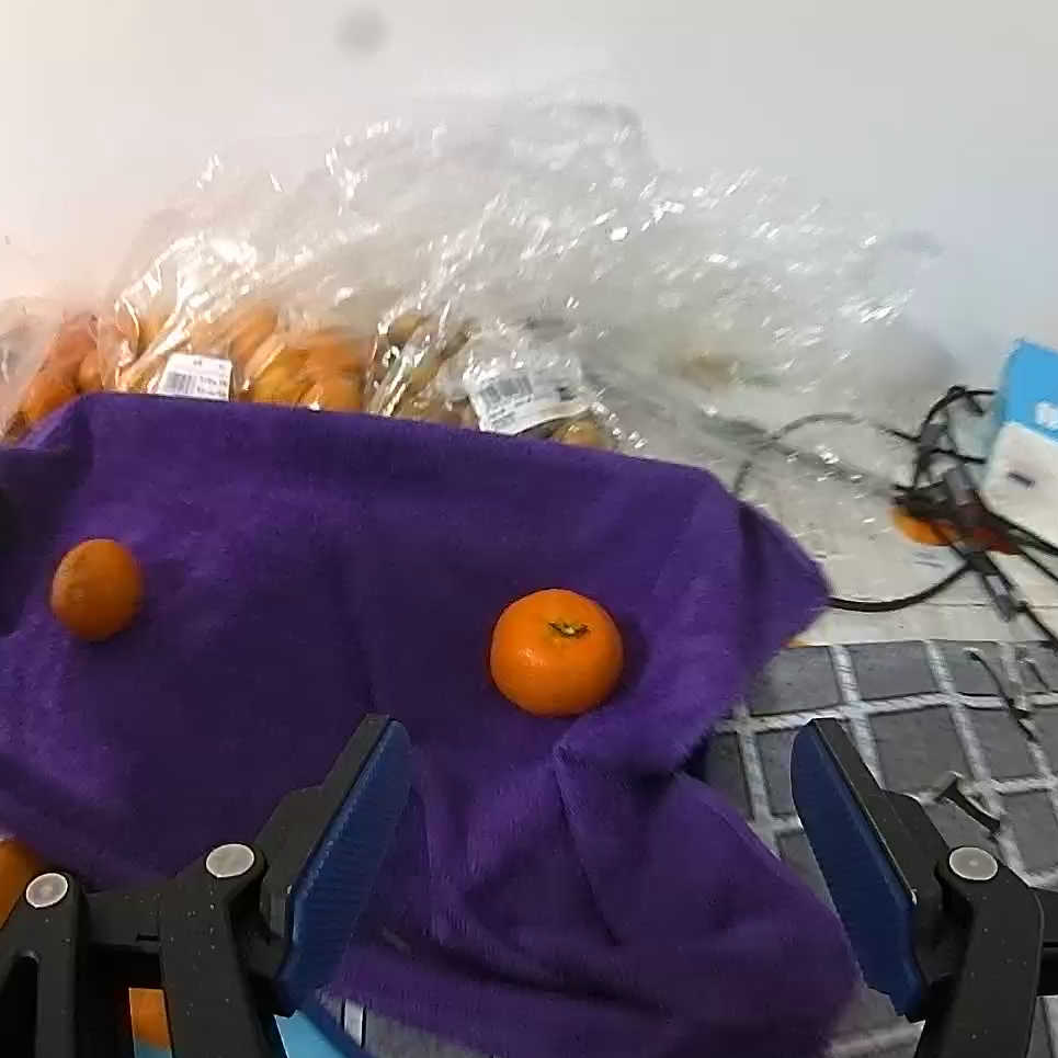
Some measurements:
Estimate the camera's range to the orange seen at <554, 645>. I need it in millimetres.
204 millimetres

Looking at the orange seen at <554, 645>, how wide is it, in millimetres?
42 millimetres

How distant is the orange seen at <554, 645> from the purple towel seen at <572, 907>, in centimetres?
7.9 centimetres

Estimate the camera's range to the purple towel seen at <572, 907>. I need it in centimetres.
17.0 centimetres

